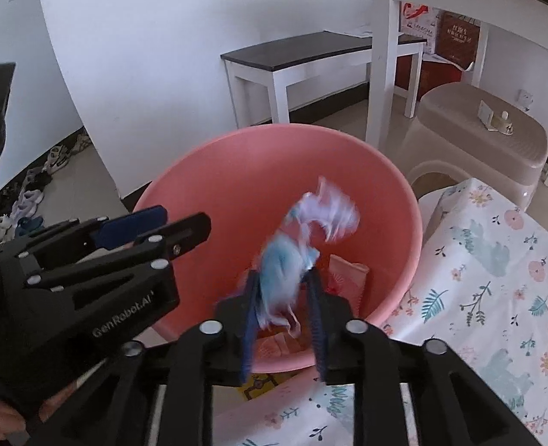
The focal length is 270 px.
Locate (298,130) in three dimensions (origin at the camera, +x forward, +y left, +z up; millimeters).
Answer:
(247, -24, 90)

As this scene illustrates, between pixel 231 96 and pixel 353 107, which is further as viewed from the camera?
pixel 353 107

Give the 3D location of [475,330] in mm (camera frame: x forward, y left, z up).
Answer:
(137, -142, -79)

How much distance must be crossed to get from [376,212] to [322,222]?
9.0 cm

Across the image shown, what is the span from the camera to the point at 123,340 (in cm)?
7.1

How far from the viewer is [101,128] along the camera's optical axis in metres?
0.676

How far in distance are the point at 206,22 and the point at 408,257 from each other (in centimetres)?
89.6

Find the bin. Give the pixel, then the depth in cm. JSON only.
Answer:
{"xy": [238, 192], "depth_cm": 28.4}

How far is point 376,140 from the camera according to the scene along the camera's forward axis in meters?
0.556

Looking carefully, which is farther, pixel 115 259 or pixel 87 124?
pixel 87 124

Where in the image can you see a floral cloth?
(518, 312)

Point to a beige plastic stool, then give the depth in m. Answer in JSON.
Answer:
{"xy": [484, 131], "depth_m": 0.306}

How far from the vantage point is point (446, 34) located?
0.907 m

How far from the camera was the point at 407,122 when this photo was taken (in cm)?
118.7

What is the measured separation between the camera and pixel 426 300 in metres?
0.155

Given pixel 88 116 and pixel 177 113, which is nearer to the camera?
pixel 88 116

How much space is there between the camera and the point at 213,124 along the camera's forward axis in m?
0.931

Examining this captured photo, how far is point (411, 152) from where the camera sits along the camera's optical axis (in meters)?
0.438

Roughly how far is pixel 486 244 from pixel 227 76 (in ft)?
3.040

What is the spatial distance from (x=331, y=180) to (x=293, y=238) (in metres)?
0.135
